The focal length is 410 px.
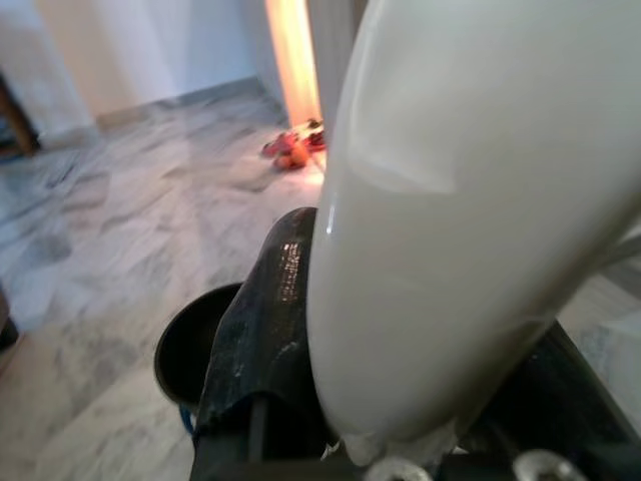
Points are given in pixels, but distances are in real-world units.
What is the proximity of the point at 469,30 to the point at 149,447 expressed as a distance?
0.986 m

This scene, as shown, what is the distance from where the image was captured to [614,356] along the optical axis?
85.4 centimetres

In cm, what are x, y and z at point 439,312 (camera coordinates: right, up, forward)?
(1.7, -1.1, 6.0)

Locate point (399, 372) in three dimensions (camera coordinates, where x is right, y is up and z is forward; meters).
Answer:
(0.013, -0.022, 0.066)

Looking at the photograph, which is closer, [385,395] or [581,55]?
[581,55]

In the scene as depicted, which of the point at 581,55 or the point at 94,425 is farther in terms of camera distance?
the point at 94,425

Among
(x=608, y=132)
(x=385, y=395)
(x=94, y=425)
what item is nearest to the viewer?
(x=608, y=132)

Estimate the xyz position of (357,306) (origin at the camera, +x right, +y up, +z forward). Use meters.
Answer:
(0.006, -0.012, 0.066)

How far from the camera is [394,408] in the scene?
0.069 m

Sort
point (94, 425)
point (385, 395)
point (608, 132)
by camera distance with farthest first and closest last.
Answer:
point (94, 425) > point (385, 395) > point (608, 132)

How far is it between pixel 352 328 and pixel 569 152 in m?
0.040

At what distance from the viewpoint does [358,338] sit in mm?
67

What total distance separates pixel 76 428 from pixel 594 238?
1101mm

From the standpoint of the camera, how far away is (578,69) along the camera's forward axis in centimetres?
4.8

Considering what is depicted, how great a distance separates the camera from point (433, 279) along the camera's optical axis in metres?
0.059

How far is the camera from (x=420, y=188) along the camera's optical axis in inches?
2.23

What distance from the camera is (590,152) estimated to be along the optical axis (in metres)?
0.048

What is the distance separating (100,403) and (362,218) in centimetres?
108.1

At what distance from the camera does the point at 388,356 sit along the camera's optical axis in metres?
0.066

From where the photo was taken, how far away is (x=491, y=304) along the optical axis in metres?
0.057

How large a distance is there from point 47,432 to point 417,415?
3.639 ft

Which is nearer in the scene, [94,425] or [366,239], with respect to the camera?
[366,239]

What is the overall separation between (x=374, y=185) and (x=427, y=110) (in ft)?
0.042
